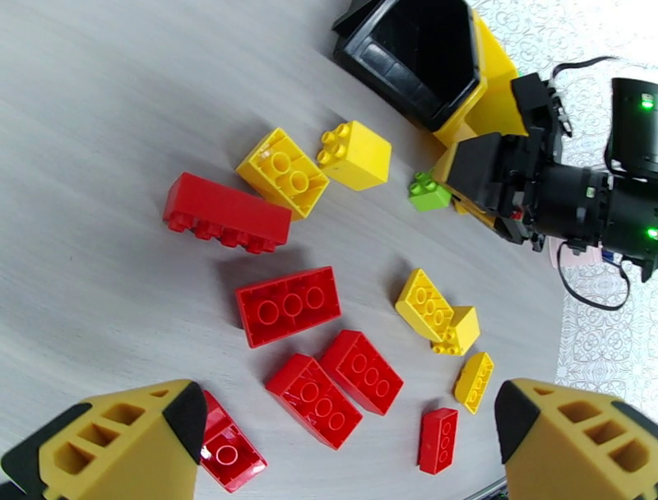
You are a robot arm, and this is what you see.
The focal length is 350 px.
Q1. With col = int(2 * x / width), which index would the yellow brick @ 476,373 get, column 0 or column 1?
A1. Column 1.

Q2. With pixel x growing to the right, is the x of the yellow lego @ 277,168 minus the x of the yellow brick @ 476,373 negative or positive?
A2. Negative.

